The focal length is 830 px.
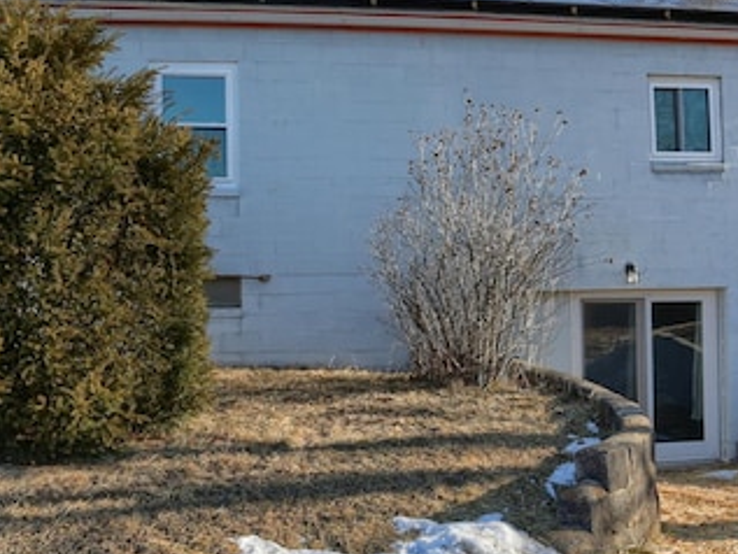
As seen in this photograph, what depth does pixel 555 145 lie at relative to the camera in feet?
27.3

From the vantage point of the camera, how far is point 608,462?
397 centimetres

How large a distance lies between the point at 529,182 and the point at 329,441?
3.01 metres

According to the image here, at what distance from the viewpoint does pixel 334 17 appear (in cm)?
802

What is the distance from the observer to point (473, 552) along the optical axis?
361 cm

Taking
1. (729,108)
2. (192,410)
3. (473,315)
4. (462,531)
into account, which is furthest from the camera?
(729,108)

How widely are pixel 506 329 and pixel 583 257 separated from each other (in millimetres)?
2566

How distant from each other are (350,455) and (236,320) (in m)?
3.80

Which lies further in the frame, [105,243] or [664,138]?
[664,138]

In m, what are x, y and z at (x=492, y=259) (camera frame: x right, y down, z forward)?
(0.93, -0.13, 6.12)

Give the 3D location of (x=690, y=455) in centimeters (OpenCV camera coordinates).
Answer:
(345, 190, 872)

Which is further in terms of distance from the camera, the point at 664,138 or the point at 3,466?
the point at 664,138

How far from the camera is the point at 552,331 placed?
8.46 m

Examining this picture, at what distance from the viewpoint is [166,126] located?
4.67m

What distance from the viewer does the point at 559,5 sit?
8.48 metres

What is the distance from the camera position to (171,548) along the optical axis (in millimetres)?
3594

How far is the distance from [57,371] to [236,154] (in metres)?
4.32

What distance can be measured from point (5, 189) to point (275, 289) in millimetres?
4161

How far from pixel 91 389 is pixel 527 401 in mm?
2868

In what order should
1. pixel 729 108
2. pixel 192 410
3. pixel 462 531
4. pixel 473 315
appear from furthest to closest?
pixel 729 108
pixel 473 315
pixel 192 410
pixel 462 531

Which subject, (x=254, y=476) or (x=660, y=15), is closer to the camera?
(x=254, y=476)

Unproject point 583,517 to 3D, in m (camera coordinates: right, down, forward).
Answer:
(1.00, 1.12, 3.86)

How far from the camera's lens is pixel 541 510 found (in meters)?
4.06
